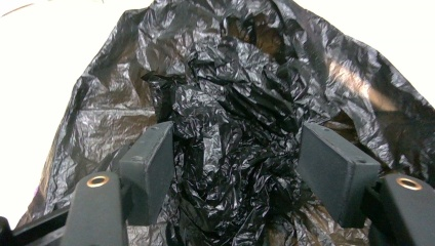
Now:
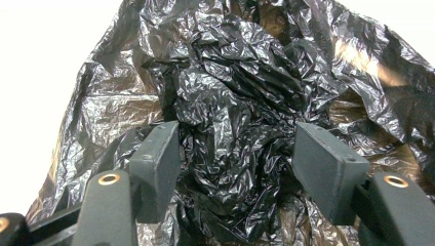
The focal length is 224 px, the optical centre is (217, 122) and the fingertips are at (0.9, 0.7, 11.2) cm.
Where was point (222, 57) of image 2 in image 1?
[217, 78]
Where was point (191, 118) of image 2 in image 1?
[184, 132]
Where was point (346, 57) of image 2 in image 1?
[339, 79]
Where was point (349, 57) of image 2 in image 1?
[342, 79]
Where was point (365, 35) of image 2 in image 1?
[358, 59]
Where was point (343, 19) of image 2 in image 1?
[337, 42]
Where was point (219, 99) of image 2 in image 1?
[211, 117]
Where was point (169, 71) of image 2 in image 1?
[168, 85]
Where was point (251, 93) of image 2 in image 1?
[244, 113]
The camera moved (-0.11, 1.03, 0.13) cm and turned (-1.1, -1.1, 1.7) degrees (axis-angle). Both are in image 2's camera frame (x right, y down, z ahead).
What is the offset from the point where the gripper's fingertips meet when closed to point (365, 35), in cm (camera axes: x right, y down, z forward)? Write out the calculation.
Match in image 1: (358, 59)
Lens distortion: small
Corrected for the turn = (358, 59) rotated by (1.1, 1.1, -1.7) degrees = (363, 49)
Parallax in y = 49 − 35 = 14 px
Pixels from centre = 49 − 122 = -73 px
Depth = (focal length × move down − pixels from centre × move ahead) / parallax = (224 × 1.03 − (-73) × 0.13) / 14 = (230.72 − (-9.49)) / 14 = 240.21 / 14 = 17.2 cm
Right of the camera ≈ 11.6 cm
Down from the camera ≈ -6.8 cm
Offset = (right, down, depth) − fingertips = (11.6, -6.8, 17.2) − (0.9, 0.7, 11.2) = (10.7, -7.5, 6.0) cm
Would closing now pinch that exact spot? no
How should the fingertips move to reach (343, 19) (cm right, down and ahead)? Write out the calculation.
Match in image 1: (337, 42)
Lens distortion: small
Corrected for the turn = (337, 42) rotated by (1.1, 1.1, -1.7) degrees = (341, 33)
Parallax in y = 33 − 19 = 14 px
Pixels from centre = 33 − 122 = -89 px
Depth = (focal length × move down − pixels from centre × move ahead) / parallax = (224 × 1.03 − (-89) × 0.13) / 14 = (230.72 − (-11.57)) / 14 = 242.29 / 14 = 17.3 cm
Right of the camera = (x − centre x) × depth / focal length = (343 − 217) × 17.3 / 224 = 9.7 cm
Down from the camera = (y − centre y) × depth / focal length = (19 − 122) × 17.3 / 224 = -8.0 cm
Offset = (right, down, depth) − fingertips = (9.7, -8.0, 17.3) − (0.9, 0.7, 11.2) = (8.8, -8.7, 6.1) cm
Would closing now pinch that exact spot? no
